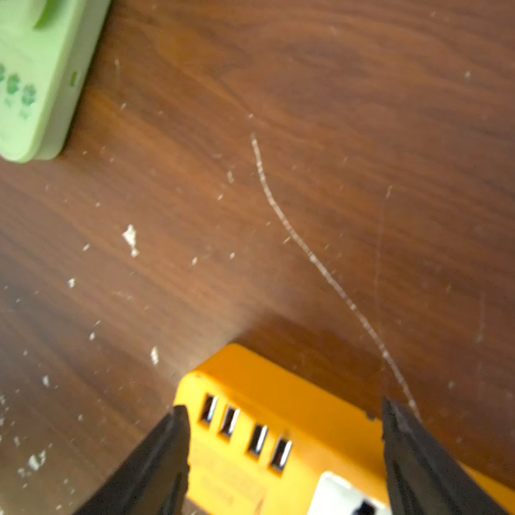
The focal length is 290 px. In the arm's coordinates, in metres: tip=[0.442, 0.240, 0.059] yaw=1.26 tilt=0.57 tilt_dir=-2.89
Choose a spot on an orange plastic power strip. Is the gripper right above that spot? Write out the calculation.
Orange plastic power strip: at (301, 397)
Spot straight below the gripper: (289, 408)
Gap right in the image ~ 0.002 m
Gap up in the image ~ -0.002 m
Image right, in the arm's axes = (cos(yaw), sin(yaw)) = (cos(1.26), sin(1.26)) = (0.306, 0.952)
Image up, in the arm's axes = (-sin(yaw), cos(yaw)) = (-0.952, 0.306)
Move = gap right * image right + gap up * image up = 0.002 * (0.306, 0.952) + (-0.002) * (-0.952, 0.306) = (0.003, 0.001) m
Target = tip + move = (0.442, 0.240) + (0.003, 0.001) = (0.445, 0.241) m
Length of the move = sqrt(0.003**2 + 0.001**2) = 0.003 m
Lined up (within 0.02 m)? 0.003 < 0.02, so yes
